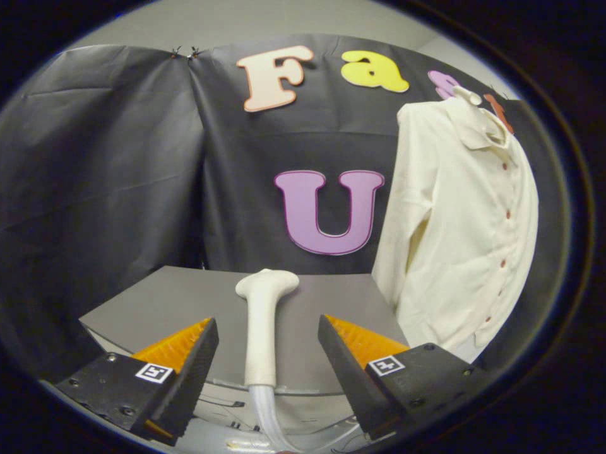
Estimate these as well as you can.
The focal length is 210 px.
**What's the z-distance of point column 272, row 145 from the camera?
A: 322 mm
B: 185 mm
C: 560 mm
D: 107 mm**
C

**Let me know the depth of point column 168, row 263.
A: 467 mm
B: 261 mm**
A

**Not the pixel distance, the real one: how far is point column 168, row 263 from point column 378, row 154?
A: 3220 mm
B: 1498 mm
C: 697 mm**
C

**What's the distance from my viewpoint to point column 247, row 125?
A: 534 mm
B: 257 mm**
A

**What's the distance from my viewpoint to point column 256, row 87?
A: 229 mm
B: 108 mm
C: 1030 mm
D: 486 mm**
D

